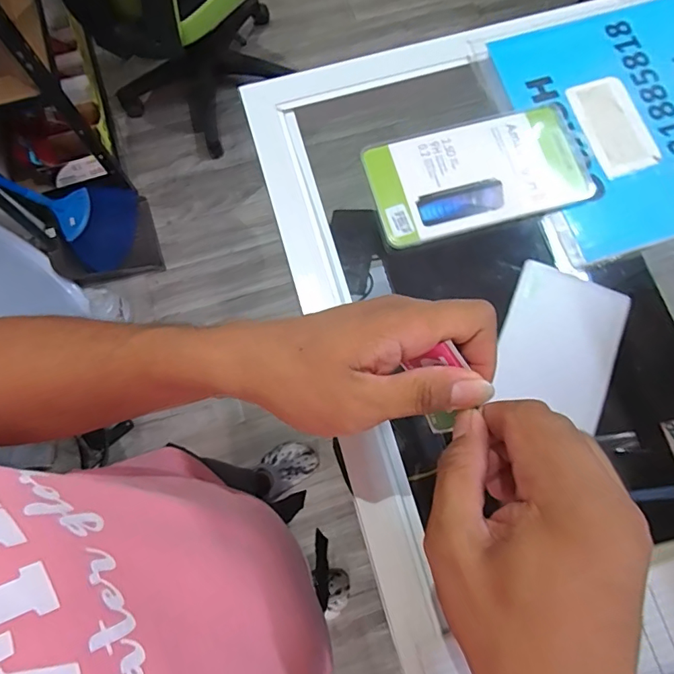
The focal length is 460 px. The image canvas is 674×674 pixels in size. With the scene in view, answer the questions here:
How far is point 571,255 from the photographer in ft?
1.151

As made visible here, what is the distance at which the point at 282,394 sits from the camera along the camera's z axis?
0.764 ft

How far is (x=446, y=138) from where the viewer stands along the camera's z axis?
374mm

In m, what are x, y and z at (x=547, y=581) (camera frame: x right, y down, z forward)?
(0.077, 0.090, 0.171)

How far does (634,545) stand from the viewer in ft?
0.573

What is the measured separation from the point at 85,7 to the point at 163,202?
1.762 ft

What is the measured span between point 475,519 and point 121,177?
59.57 inches

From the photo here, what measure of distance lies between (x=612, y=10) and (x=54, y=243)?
4.816 ft

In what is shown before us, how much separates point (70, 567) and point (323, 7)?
6.574 ft

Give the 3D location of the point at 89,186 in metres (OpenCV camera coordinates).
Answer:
(-0.724, -0.440, 1.360)

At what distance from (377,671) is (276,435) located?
0.648 m

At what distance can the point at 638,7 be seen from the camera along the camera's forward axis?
0.399 meters

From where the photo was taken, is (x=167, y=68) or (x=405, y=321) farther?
(x=167, y=68)

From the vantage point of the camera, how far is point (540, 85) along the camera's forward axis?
387 mm

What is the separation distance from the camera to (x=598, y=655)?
17.1 centimetres

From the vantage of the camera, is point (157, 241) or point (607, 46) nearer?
point (607, 46)

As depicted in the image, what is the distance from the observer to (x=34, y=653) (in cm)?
16.0

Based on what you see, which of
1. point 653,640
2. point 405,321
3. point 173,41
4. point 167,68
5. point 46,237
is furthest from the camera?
point 167,68

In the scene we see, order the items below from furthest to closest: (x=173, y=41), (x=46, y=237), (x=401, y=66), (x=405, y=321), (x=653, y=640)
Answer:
(x=46, y=237)
(x=173, y=41)
(x=401, y=66)
(x=653, y=640)
(x=405, y=321)

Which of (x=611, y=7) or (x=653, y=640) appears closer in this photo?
(x=653, y=640)

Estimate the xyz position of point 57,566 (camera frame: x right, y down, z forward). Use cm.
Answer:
(-11.3, 9.2, 18.7)

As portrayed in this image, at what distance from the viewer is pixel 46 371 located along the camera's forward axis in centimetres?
28.4

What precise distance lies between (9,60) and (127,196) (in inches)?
16.46
